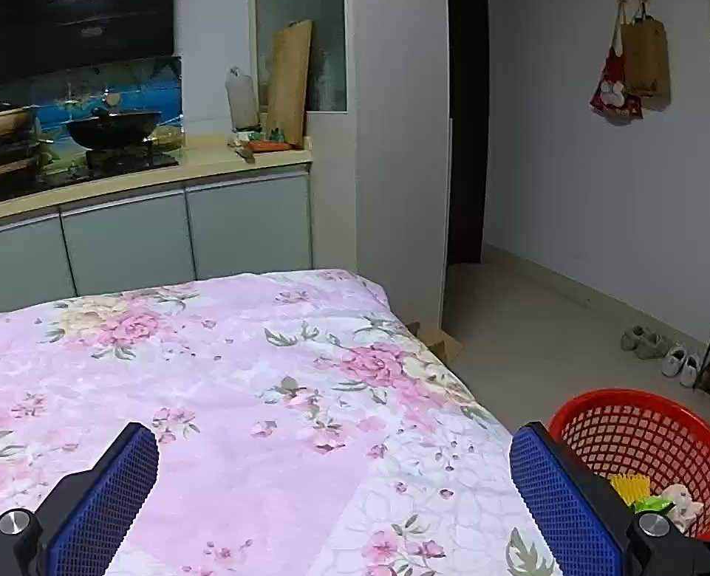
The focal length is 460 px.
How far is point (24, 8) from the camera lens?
3.386ft

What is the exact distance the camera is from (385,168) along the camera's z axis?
1.179m

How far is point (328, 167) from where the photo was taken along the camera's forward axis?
1267mm

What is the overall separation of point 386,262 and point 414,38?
631mm

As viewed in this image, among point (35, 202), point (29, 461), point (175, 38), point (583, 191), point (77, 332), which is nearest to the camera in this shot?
point (29, 461)

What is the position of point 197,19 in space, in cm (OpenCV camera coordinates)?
(-59.6, -105.6, 147.9)

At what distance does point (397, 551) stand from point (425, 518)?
0.033m

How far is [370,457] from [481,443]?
88mm

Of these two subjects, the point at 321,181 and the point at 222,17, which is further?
the point at 222,17

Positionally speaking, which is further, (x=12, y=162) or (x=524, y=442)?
(x=12, y=162)

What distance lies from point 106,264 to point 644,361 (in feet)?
6.611

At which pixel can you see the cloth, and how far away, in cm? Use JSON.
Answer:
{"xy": [220, 404], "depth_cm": 38.5}

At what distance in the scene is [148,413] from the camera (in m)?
0.365

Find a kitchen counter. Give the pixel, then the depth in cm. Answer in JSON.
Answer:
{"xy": [110, 184], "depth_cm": 108.6}

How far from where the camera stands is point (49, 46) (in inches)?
45.34

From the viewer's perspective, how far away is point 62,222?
1.035 metres

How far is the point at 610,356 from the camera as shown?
168.4 centimetres

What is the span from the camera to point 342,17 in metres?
1.024

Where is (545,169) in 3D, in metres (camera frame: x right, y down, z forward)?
(1.006, -0.627, 2.199)
